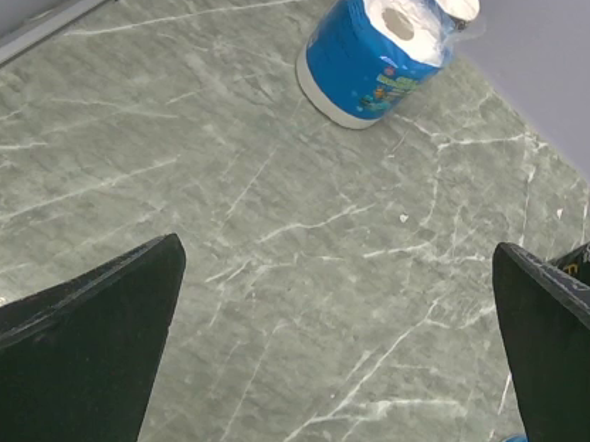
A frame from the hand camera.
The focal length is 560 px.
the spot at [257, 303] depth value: 0.445 metres.
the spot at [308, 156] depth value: 0.519 metres.
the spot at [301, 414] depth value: 0.430 metres.
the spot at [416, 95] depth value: 0.618 metres.
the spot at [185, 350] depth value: 0.410 metres.
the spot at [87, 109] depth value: 0.439 metres.
